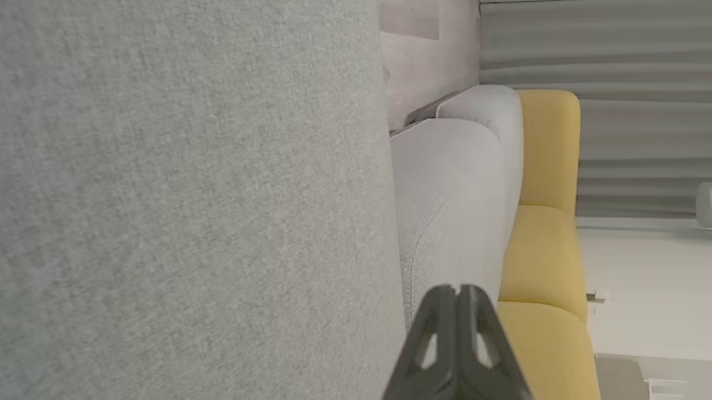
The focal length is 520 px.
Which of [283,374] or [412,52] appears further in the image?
[412,52]

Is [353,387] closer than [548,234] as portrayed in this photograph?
Yes

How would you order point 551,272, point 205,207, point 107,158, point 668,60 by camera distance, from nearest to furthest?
1. point 107,158
2. point 205,207
3. point 551,272
4. point 668,60

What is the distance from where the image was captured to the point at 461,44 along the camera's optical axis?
281.9 cm

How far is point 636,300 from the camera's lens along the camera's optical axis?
2.228 metres

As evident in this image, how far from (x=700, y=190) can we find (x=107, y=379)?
11.397ft

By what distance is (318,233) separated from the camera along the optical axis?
0.808 ft

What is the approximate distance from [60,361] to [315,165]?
14.0 cm

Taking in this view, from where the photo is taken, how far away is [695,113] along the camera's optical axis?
3136 millimetres

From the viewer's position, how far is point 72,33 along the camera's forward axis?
0.135 metres

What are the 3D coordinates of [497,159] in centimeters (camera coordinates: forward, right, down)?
(138.9, 38.3, -11.2)

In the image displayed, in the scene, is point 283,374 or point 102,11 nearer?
point 102,11

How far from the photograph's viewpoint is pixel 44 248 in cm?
12.6

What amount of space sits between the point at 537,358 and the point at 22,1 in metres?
1.433

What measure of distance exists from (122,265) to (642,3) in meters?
3.722

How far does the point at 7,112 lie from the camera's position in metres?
0.120

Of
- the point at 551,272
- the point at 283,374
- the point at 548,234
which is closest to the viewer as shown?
the point at 283,374

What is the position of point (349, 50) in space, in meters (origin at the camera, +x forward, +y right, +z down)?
(0.298, -0.002, -0.081)

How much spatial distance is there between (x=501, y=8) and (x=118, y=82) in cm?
363.0

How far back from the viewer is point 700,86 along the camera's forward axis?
3.092 metres

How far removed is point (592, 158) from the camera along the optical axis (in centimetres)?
343.6

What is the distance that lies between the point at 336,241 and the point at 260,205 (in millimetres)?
71

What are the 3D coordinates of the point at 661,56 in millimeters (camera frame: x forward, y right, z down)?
(3134, 1953, -944)
